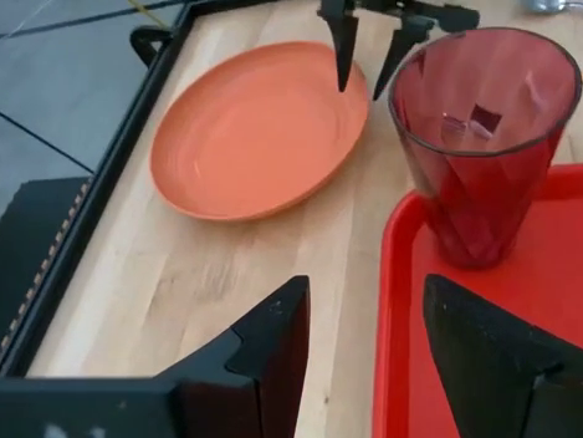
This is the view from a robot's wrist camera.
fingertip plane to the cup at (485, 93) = 0.154 m.
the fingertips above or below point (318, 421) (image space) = Above.
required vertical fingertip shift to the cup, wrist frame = Up: 0.049 m.
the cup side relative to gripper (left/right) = Right.
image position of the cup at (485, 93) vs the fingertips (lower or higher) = Higher.
